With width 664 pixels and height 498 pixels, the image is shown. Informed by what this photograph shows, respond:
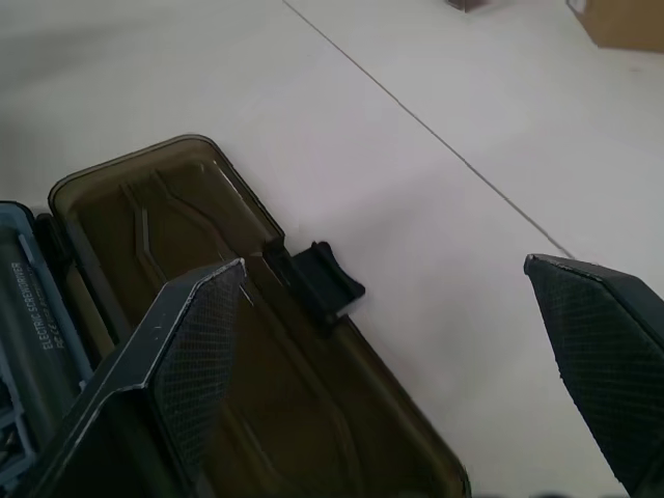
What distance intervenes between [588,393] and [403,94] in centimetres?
23.0

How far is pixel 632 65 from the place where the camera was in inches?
13.07

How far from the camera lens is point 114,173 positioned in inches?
7.26

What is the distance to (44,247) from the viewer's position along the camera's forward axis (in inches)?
6.19

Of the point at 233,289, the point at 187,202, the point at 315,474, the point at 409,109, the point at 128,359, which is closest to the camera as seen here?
the point at 128,359

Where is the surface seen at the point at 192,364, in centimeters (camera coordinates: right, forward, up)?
(-2.3, 6.9, -2.0)

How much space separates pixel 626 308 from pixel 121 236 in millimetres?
175

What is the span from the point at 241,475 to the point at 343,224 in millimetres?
115

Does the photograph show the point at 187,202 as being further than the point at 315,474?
Yes

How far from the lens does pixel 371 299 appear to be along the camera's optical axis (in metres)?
0.179

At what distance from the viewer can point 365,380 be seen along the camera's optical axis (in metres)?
0.155

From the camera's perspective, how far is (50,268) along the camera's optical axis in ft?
0.502

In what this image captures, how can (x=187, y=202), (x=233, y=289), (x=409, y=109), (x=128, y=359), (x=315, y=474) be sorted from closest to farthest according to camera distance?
(x=128, y=359) < (x=233, y=289) < (x=315, y=474) < (x=187, y=202) < (x=409, y=109)

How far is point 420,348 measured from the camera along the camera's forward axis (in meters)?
0.169

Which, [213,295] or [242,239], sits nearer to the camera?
[213,295]

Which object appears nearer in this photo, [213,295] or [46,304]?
[213,295]

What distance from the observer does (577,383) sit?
80 mm

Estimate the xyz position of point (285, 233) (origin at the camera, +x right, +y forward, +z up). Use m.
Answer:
(-0.020, 0.191, 0.006)

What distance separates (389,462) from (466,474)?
0.090 feet

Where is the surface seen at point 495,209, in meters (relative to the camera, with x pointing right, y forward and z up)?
(0.090, 0.222, 0.021)

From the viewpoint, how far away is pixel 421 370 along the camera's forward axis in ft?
0.534

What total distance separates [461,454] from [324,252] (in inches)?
3.73

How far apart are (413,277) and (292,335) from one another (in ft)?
0.207
